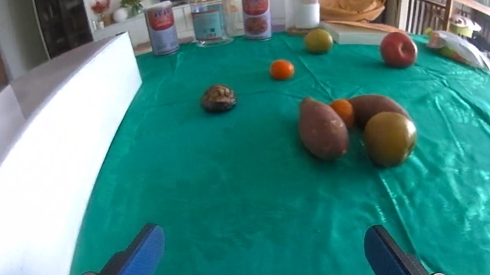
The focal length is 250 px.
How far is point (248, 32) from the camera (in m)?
0.50
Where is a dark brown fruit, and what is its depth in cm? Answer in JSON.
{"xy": [218, 97], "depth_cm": 27.3}
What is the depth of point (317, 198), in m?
0.19
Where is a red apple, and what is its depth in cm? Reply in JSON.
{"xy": [398, 50], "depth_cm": 34.3}
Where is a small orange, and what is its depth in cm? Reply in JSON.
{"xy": [343, 110], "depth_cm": 22.9}
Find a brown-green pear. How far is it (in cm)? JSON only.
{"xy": [390, 138], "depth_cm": 18.2}
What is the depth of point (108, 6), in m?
2.14
